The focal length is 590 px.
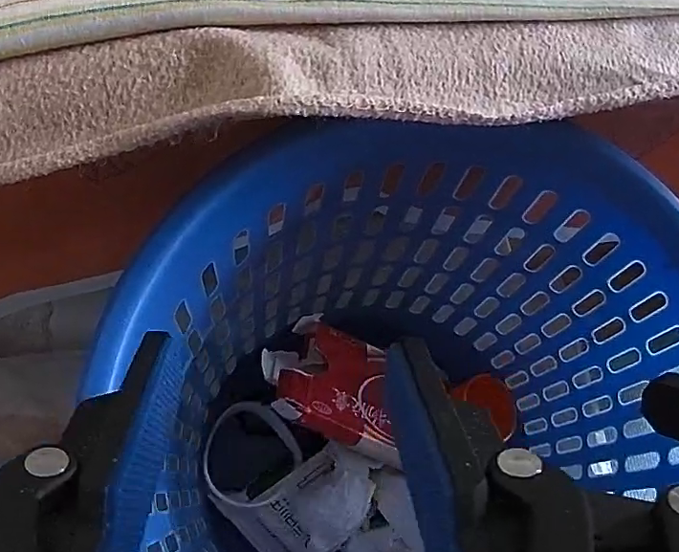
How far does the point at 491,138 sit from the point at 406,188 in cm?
4.7

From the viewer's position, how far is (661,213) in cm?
21.1

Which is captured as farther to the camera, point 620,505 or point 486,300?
point 486,300

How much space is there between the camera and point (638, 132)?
22.3 centimetres

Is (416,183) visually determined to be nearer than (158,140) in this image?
No

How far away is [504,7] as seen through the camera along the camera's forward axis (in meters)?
0.150

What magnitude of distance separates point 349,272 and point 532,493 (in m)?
0.250

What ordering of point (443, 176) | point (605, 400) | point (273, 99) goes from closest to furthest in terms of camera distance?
point (273, 99) → point (443, 176) → point (605, 400)

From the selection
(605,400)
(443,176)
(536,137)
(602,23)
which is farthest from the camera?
(605,400)

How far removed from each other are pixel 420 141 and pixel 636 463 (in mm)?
187

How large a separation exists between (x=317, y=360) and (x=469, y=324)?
9.6 cm

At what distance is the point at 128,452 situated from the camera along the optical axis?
85 millimetres

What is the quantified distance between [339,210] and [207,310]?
0.232ft

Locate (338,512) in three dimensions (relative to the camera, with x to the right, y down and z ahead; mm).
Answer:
(2, 141, 332)

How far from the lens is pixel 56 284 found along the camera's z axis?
0.255m

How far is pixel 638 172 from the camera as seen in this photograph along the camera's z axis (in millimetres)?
210

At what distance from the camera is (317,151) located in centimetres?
19.7

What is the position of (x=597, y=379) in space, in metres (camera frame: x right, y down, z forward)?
(0.135, 0.057, 0.285)

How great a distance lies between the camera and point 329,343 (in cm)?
35.3

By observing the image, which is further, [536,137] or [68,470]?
[536,137]

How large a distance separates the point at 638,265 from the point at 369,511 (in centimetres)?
21.0

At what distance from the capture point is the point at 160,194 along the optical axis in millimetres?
193

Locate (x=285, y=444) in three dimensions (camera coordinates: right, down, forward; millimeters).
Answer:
(-33, 108, 367)
